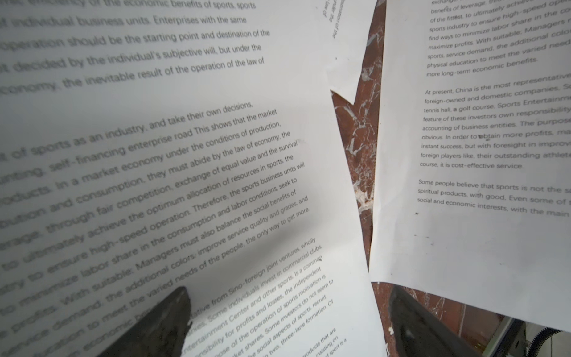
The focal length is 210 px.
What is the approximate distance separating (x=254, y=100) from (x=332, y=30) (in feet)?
0.254

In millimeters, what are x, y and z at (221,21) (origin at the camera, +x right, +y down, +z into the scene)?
(-32, -73, 104)

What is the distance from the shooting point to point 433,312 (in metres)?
0.213

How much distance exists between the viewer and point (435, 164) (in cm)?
16.4

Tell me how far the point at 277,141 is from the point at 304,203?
0.039m

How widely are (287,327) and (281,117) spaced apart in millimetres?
119

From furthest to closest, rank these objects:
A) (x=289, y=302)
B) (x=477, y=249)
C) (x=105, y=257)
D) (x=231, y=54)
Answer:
(x=477, y=249), (x=289, y=302), (x=231, y=54), (x=105, y=257)

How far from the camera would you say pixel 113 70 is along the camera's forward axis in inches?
3.34

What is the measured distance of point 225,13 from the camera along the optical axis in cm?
10.5

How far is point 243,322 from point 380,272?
0.115m

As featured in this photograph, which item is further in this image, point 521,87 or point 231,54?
point 521,87

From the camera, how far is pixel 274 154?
0.120m

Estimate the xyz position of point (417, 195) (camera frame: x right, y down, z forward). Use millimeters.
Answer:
(109, 13, 169)

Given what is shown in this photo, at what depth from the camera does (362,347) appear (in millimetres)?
159

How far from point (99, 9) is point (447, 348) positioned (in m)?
0.164

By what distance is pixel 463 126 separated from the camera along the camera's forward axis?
0.157 m

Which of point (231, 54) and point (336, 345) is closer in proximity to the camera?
point (231, 54)

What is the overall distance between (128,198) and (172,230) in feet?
0.072

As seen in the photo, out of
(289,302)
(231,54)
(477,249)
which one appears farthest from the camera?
(477,249)

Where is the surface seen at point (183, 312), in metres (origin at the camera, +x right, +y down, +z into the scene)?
(-0.044, 0.054, 0.090)

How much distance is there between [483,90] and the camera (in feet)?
0.498

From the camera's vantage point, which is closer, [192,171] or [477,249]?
[192,171]

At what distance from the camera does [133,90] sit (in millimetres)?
88
